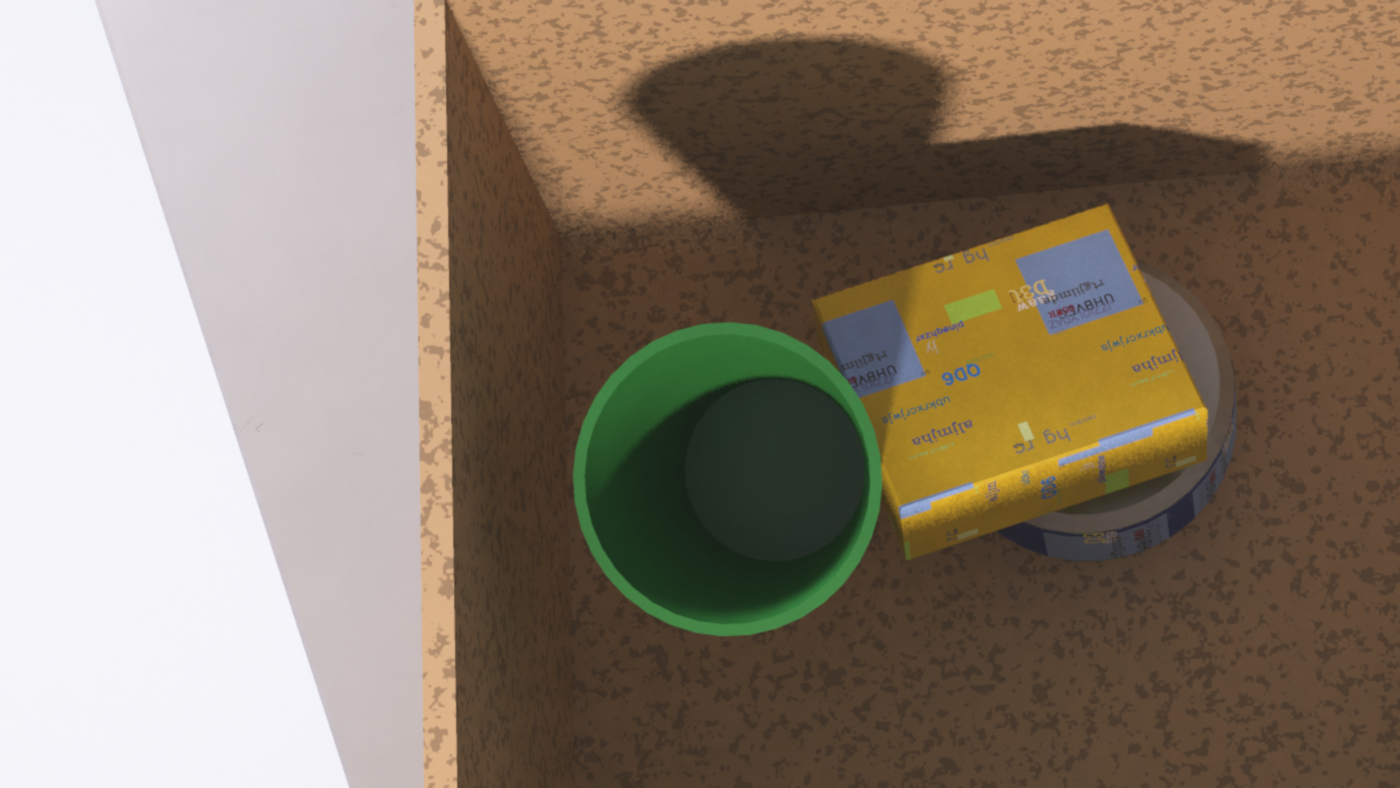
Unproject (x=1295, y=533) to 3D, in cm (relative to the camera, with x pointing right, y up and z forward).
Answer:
(17.1, -4.0, 109.3)

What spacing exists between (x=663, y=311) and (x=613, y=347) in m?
0.019

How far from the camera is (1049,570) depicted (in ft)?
3.610

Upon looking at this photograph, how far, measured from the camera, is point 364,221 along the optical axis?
3.855 ft

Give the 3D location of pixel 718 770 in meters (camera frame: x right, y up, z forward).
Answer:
(0.005, -0.108, 1.095)

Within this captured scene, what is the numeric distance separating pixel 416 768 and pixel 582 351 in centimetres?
13.5

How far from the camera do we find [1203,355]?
107.9cm

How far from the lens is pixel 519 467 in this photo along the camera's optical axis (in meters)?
1.054

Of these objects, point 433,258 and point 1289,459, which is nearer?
point 433,258

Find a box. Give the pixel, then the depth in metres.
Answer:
(1014,380), 1.042 metres

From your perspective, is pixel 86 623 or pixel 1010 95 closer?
pixel 1010 95

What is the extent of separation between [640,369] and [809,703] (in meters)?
0.165

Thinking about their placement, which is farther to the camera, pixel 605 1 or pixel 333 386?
pixel 333 386

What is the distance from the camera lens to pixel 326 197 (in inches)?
46.44

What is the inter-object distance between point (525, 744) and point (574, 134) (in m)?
0.181

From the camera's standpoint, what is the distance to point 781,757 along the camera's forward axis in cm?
109.3

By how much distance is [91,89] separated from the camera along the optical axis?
201.8 cm

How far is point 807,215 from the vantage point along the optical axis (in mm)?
1150
